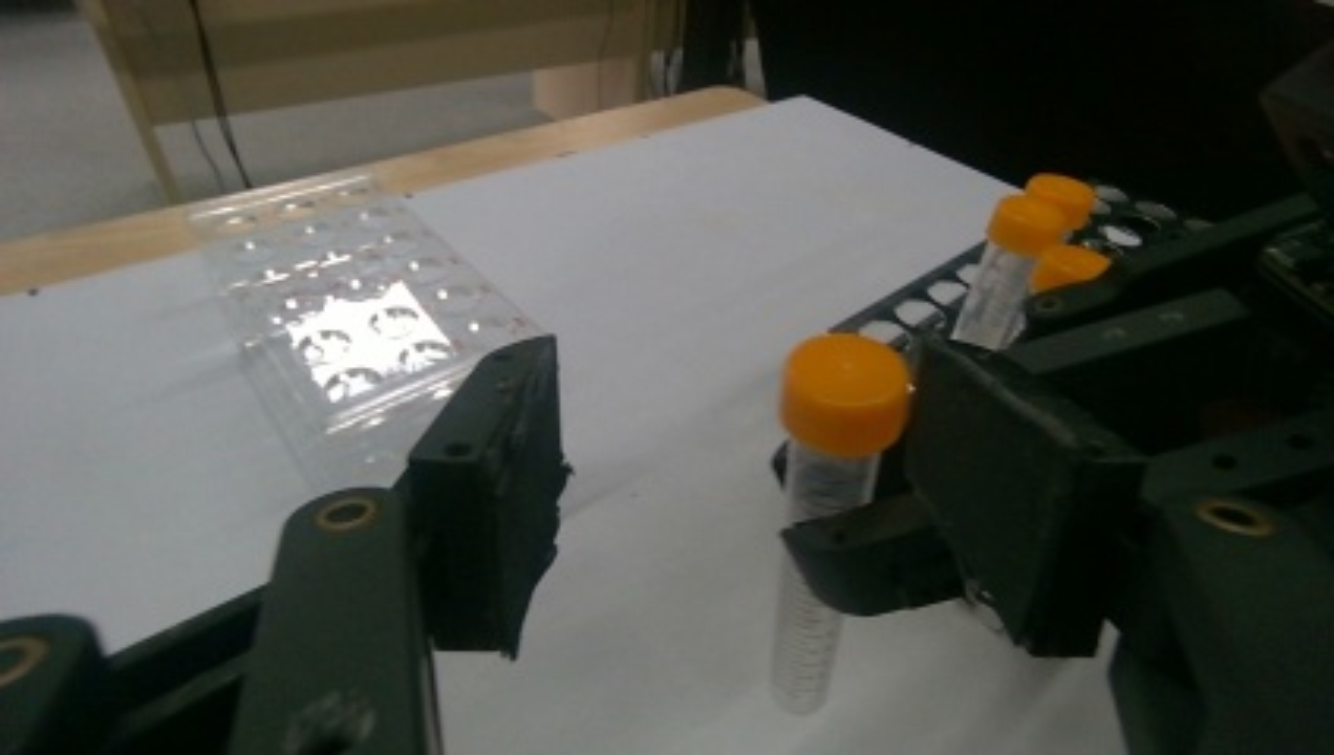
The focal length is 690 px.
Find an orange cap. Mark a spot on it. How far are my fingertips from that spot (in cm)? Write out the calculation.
Where the fingertips would meet: pixel (724, 422), depth ~ 11.4 cm
Orange cap: pixel (844, 372), depth ~ 11.3 cm
Forward = object depth - fingertip depth = 11.3 - 11.4 = -0.1 cm
Right of the fingertips ~ 2.0 cm
Down from the fingertips ~ -0.8 cm
Straight-line distance = sqrt(forward**2 + right**2 + down**2) = sqrt((-0.1)**2 + 2.0**2 + (-0.8)**2) = 2.2 cm
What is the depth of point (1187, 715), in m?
0.061
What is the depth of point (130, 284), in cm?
35.6
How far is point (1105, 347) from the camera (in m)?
0.134
